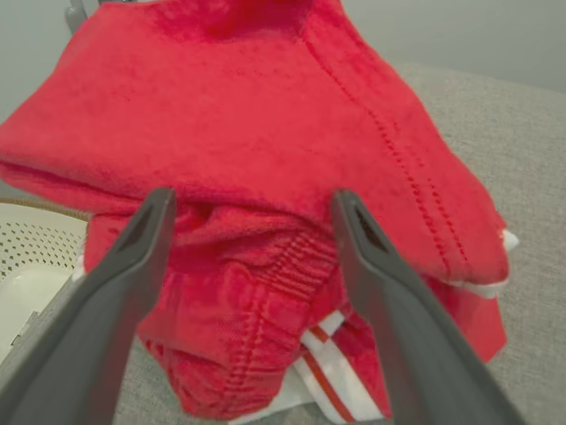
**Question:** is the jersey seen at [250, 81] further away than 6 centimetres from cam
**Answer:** Yes

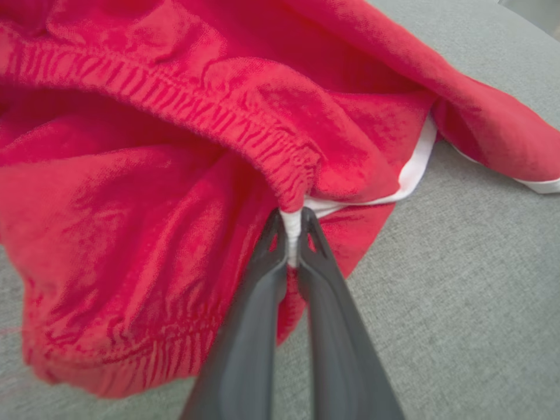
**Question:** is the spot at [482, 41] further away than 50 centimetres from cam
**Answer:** No

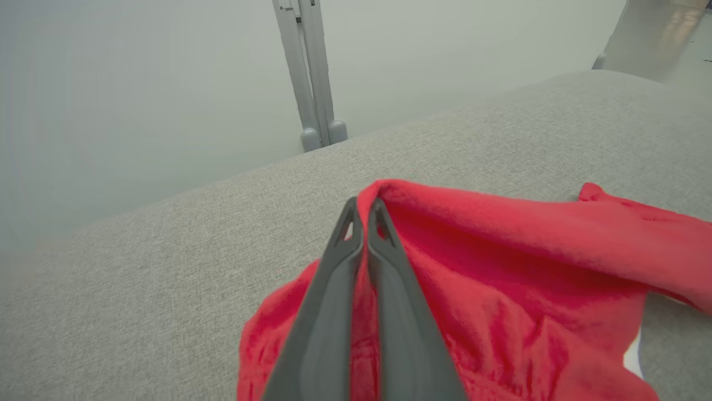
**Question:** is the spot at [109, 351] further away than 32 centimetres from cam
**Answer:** No

